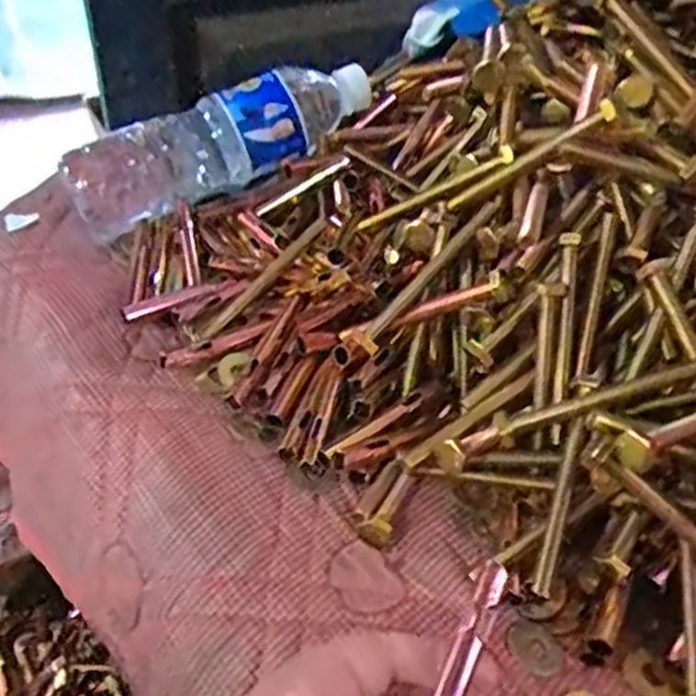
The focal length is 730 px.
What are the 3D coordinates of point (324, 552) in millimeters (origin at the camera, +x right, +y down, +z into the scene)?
(-11, 95, 338)

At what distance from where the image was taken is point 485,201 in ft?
1.303

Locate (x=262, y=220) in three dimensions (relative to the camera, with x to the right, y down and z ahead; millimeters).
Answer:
(-56, -82, 471)

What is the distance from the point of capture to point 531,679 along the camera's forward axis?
30.6cm

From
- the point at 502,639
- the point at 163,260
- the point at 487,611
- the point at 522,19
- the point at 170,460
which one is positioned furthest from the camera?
the point at 163,260

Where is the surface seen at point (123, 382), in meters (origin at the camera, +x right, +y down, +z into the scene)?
(-0.126, 0.019, 0.406)

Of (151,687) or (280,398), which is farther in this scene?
(280,398)

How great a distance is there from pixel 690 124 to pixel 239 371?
0.856ft

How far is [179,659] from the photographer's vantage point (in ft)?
1.072

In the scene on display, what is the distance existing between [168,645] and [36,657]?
0.405 m

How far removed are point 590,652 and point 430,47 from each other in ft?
1.520

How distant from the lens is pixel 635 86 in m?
0.371

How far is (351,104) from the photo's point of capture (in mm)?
521

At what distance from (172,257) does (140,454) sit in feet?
0.476

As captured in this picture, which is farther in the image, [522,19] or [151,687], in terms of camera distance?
[522,19]

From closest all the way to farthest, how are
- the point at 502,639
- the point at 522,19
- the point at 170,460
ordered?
the point at 502,639
the point at 170,460
the point at 522,19

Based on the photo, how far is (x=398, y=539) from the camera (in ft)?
1.141

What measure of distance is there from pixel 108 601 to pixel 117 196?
272 millimetres

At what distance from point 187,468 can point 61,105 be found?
1351mm

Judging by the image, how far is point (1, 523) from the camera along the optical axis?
66.3cm

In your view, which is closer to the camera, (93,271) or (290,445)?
(290,445)

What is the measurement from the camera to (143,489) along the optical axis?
36.8 cm

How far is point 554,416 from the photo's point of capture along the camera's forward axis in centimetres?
34.8
